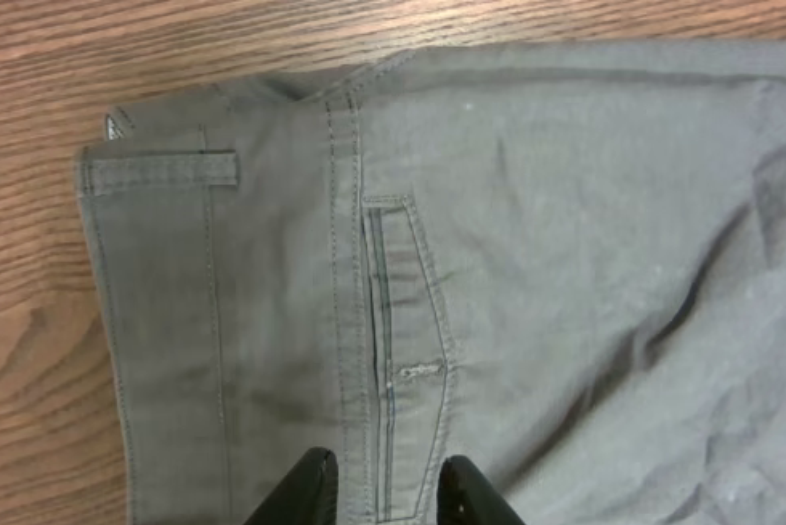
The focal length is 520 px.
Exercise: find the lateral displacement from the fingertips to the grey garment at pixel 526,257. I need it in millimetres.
right 55 mm

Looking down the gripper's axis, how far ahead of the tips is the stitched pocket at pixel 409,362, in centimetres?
10.4 cm

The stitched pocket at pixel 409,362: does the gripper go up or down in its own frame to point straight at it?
down

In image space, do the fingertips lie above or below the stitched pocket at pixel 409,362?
below

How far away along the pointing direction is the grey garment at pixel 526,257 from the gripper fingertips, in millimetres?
123 mm

